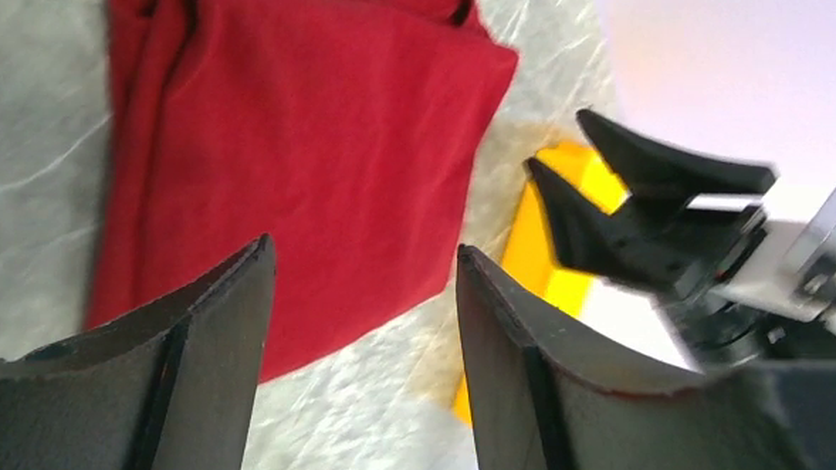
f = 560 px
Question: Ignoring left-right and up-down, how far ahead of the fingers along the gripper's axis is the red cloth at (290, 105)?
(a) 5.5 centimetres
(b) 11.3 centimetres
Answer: (b) 11.3 centimetres

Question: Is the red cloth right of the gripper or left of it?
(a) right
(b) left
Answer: (b) left

